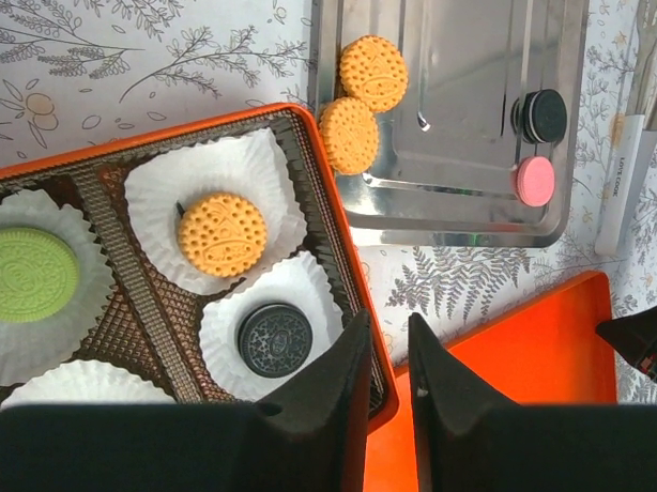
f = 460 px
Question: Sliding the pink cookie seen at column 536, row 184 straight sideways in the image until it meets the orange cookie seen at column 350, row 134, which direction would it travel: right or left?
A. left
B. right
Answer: A. left

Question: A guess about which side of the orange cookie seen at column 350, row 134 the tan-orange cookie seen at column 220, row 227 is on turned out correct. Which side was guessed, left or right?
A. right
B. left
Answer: B. left

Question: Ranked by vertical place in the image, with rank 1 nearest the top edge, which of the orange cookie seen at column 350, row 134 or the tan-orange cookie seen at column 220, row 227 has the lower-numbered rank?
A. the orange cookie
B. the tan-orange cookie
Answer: A. the orange cookie

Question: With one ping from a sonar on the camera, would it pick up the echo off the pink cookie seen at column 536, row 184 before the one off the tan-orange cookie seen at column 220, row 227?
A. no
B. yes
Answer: A. no

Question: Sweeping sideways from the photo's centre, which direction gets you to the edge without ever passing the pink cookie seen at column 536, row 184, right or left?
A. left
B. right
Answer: A. left

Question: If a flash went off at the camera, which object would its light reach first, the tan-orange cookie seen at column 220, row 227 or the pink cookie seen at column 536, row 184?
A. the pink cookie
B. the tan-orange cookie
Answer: B. the tan-orange cookie

